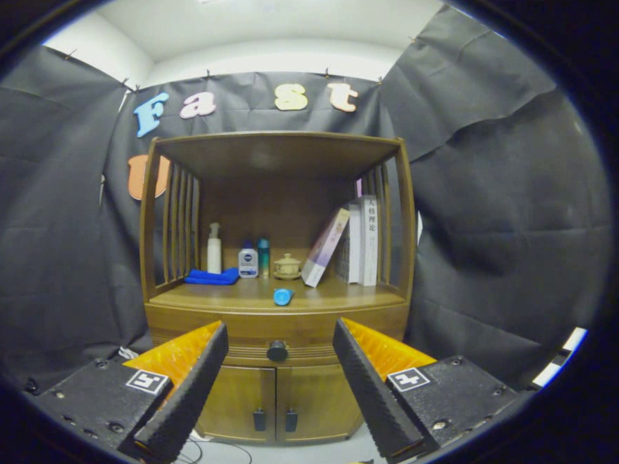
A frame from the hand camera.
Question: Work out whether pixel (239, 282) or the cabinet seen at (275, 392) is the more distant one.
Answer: pixel (239, 282)

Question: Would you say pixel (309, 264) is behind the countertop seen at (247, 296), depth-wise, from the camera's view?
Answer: yes

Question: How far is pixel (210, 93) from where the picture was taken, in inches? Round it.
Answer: 42 inches

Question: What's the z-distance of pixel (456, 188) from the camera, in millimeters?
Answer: 782 millimeters

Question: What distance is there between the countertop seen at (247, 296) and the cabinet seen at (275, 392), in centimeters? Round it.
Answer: 27 centimeters

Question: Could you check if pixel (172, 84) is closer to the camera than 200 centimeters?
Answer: yes

